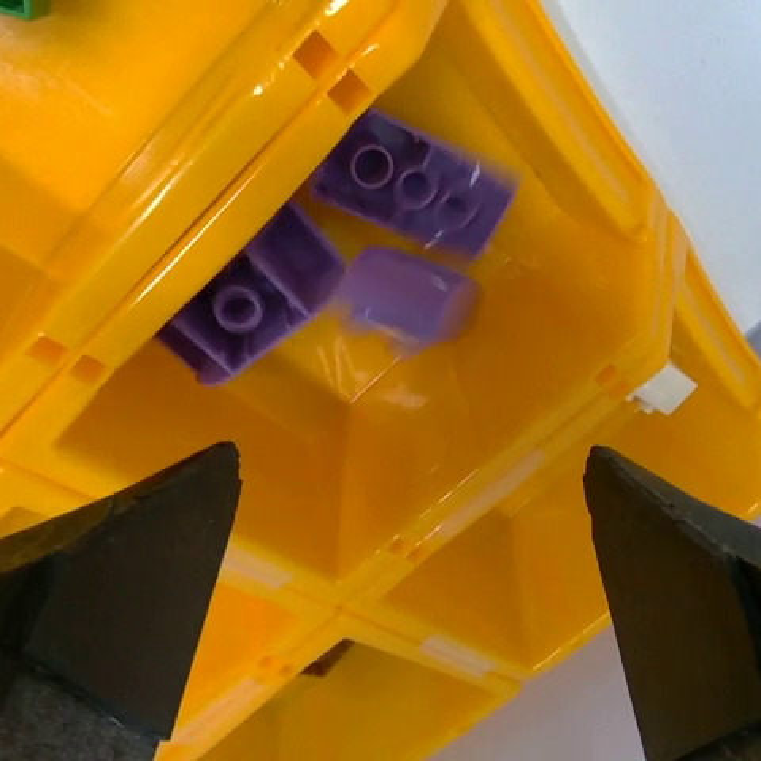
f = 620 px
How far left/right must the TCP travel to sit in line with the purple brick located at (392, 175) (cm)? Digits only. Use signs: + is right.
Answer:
-0.7
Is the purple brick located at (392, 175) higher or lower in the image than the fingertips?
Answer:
higher
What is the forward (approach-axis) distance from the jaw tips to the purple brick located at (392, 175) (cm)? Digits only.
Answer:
9.0
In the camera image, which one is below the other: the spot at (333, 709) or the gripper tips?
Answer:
the spot at (333, 709)
